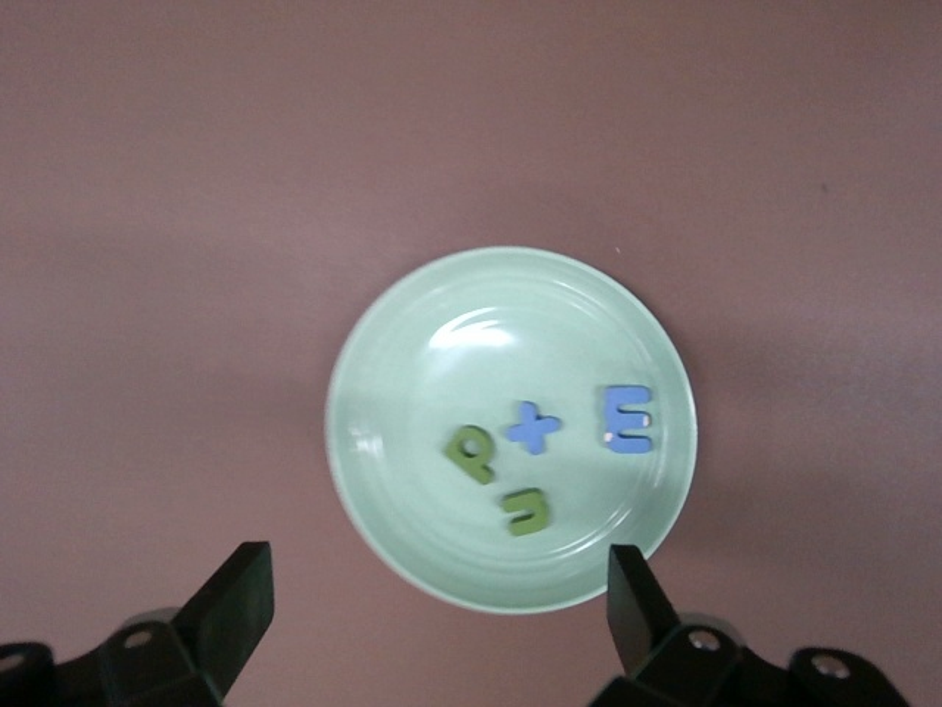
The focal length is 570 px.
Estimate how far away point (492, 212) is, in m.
0.325
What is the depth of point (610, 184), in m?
0.314
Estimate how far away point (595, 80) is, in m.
0.311
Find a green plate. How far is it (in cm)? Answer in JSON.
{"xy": [511, 420], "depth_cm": 32.7}
